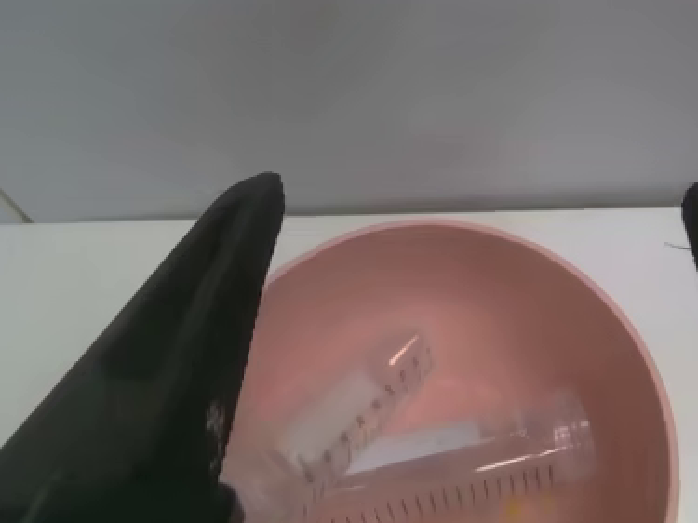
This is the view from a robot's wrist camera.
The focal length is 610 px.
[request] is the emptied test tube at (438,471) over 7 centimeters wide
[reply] No
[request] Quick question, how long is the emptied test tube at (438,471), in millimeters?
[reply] close to 103 millimeters
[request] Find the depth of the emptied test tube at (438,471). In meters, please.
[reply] Roughly 0.236 meters from the viewpoint.
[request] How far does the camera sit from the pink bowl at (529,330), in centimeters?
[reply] Somewhere near 23.9 centimeters.
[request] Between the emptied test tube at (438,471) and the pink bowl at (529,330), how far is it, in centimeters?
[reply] Just about 6.6 centimeters.
